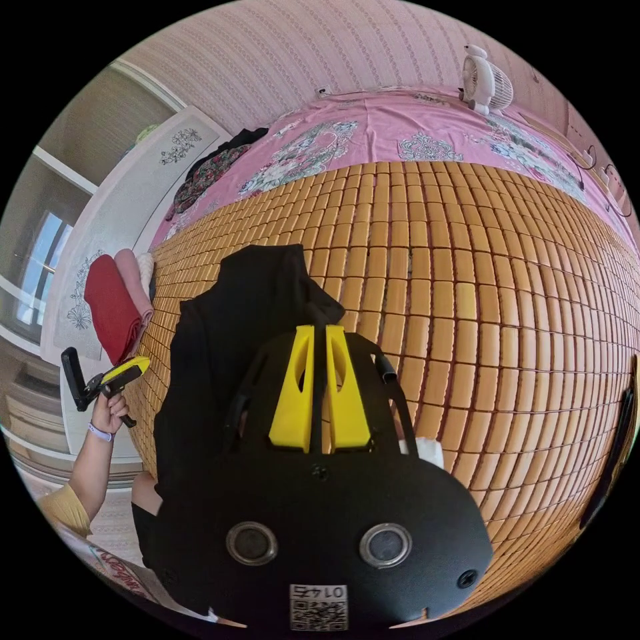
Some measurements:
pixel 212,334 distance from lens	9.4 in
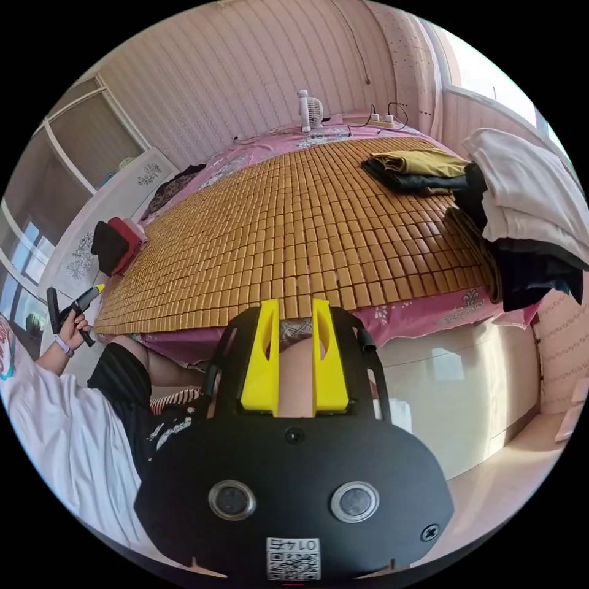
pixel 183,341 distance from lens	13.7 in
